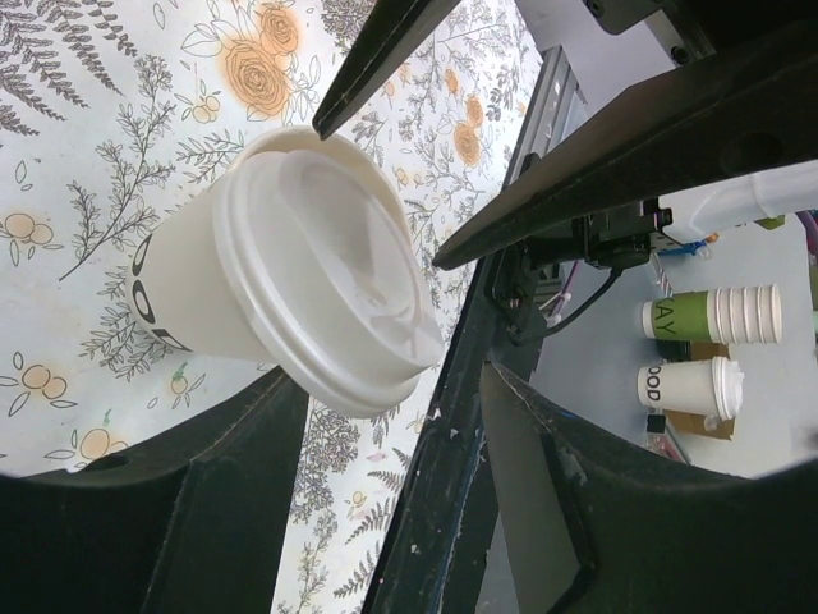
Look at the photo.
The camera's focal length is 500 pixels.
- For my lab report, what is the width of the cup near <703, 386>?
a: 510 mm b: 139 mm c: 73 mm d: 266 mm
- c
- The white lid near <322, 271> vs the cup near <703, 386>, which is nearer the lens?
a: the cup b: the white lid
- b
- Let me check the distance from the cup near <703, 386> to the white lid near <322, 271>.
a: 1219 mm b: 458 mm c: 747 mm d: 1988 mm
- c
